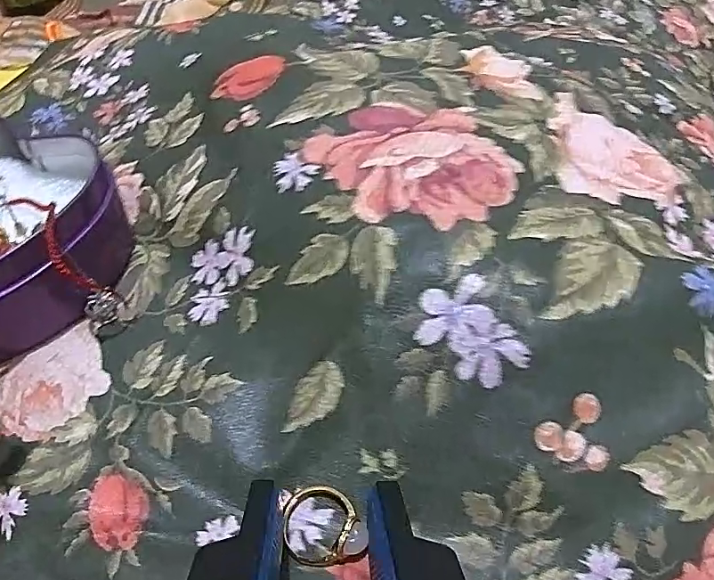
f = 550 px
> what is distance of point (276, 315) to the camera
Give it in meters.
0.144 meters.
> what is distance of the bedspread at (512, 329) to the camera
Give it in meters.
0.127 meters.
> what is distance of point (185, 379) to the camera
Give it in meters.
0.140 meters.
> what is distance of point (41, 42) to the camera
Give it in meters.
0.665 meters.
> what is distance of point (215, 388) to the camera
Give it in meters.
0.138 meters.
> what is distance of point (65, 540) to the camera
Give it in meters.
0.109 meters.
